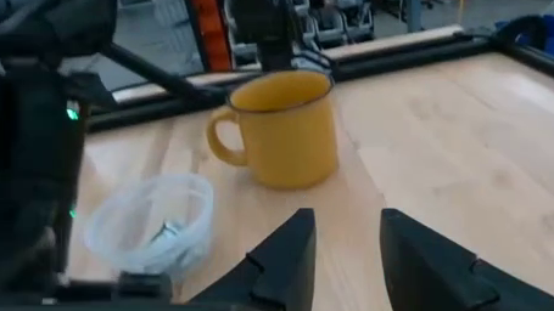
Does point 412,222 appear closer to the camera than point 351,34 in this picture? Yes or no? Yes
Please estimate how far point 146,23 lies from point 351,34. I need it in centimeters. 317.6 cm
How far into the scene is point 415,88, counting from the camera? I need it in centimeters. 56.8 cm
